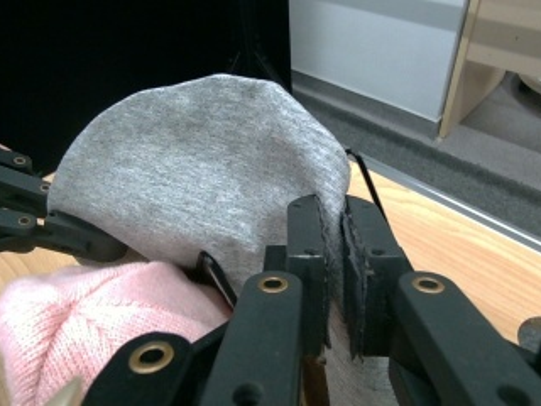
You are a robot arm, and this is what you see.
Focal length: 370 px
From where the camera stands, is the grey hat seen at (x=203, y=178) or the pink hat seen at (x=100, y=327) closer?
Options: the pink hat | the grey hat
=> the pink hat
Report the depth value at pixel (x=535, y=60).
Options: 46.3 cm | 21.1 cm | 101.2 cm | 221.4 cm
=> 101.2 cm
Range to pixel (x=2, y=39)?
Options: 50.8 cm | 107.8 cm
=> 107.8 cm
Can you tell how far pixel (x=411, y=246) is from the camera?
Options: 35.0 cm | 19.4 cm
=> 35.0 cm
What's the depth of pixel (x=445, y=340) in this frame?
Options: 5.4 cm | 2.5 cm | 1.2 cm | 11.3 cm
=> 5.4 cm
